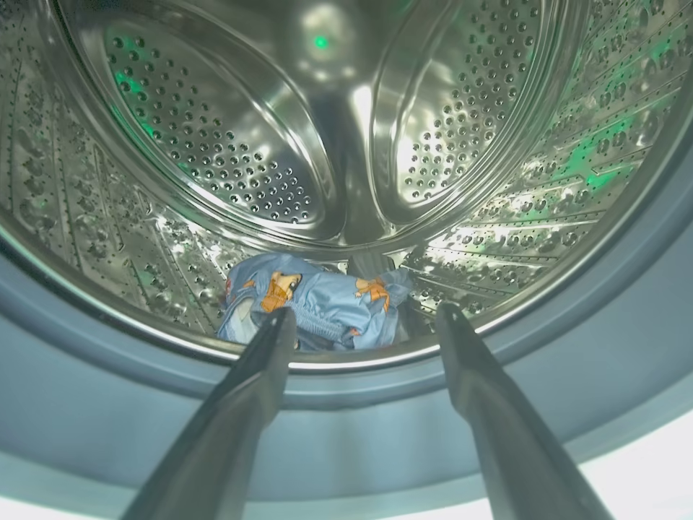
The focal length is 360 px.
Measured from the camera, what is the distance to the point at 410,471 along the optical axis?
0.546 ft

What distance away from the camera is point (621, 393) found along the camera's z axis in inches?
5.40

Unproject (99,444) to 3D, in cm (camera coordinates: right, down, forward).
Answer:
(-9.5, 7.1, 14.2)

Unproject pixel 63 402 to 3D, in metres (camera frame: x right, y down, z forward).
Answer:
(-0.109, 0.055, 0.142)

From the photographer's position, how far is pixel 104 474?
5.31 inches

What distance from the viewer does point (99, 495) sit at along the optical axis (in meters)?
0.129

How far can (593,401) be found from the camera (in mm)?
144

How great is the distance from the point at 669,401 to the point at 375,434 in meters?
0.128

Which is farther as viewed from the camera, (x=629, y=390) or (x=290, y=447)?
(x=290, y=447)

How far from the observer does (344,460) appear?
17.3 cm

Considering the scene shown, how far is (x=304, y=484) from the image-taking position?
16.1cm

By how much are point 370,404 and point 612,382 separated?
0.382 feet

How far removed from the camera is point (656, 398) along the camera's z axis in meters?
0.126

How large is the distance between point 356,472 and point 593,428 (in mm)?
106

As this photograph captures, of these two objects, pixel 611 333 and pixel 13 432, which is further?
pixel 611 333

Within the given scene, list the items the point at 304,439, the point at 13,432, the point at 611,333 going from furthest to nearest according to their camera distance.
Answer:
1. the point at 304,439
2. the point at 611,333
3. the point at 13,432

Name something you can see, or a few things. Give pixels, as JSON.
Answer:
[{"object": "blue bear-print garment", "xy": [317, 300]}, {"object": "steel drum", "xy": [346, 123]}]

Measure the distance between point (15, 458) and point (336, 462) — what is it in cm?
12.0
